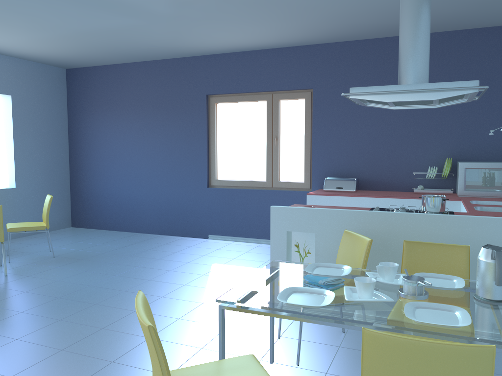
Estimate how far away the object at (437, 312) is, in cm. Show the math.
Edges: (404, 310), (471, 318)
True size ≈ 25.1 cm
Apparent size = √((471 - 404)² + (318 - 310)²) = 67 px
Focal length ≈ 430 px
Depth = focal length × true size / apparent size = 430 × 25.1 / 67 = 161.1 cm
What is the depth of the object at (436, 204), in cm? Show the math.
Edges: (421, 199), (448, 199)
True size ≈ 18.5 cm
Apparent size = 448 - 421 = 27 px
Depth = focal length × true size / apparent size = 430 × 18.5 / 27 = 294.6 cm
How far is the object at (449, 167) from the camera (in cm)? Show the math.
Edges: (451, 157), (446, 175)
True size ≈ 19.7 cm
Apparent size = √((451 - 446)² + (175 - 157)²) = 19 px
Depth = focal length × true size / apparent size = 430 × 19.7 / 19 = 445.8 cm
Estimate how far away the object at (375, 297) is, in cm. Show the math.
Edges: (344, 296), (393, 300)
True size ≈ 21.0 cm
Apparent size = √((393 - 344)² + (300 - 296)²) = 49 px
Depth = focal length × true size / apparent size = 430 × 21.0 / 49 = 184.3 cm
